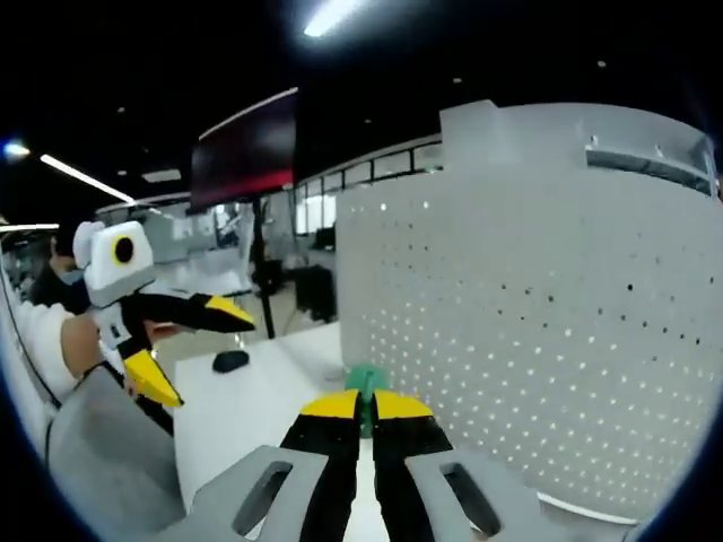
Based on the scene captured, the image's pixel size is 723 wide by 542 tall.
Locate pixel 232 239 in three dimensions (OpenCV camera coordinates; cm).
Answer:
(-260.5, -77.3, 412.7)

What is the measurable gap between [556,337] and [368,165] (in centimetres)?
480.7

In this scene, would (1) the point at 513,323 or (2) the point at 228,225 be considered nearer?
(1) the point at 513,323

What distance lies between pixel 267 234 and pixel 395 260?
4.916 meters

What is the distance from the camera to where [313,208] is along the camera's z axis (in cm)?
509.9

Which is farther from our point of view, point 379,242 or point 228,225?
point 228,225

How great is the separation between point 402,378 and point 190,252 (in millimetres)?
5677

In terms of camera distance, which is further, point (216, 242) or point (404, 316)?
point (216, 242)

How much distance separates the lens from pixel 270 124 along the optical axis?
60.1 centimetres

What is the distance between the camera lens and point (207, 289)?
747 millimetres

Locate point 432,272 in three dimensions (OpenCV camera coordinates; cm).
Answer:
(7.9, -0.8, 27.8)

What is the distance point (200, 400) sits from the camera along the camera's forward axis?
348 millimetres

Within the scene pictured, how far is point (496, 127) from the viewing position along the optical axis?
1.966 metres

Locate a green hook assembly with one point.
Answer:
(364, 381)

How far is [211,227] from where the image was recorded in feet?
15.051

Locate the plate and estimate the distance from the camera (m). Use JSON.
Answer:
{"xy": [542, 328], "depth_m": 0.173}

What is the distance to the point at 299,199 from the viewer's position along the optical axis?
202.60 inches

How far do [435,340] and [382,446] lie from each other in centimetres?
24.2

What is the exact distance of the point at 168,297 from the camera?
6.69 inches
